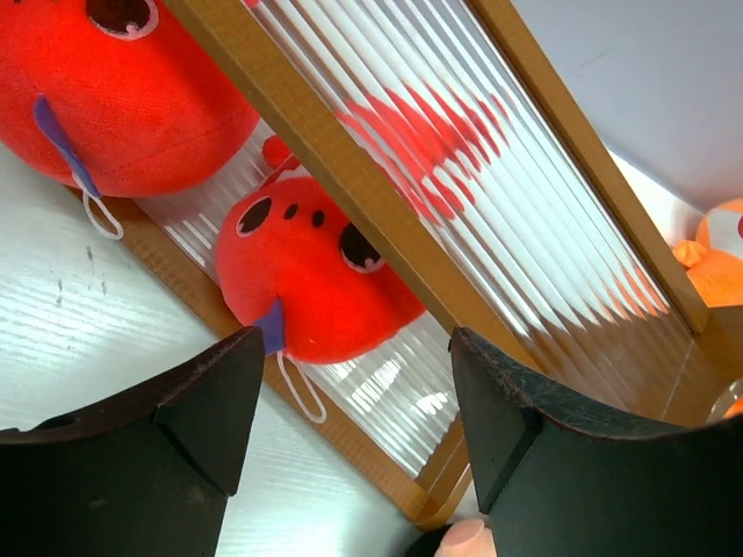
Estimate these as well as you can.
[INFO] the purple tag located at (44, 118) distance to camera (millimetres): 160
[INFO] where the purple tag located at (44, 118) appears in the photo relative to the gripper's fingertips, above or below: above
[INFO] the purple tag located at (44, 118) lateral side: left
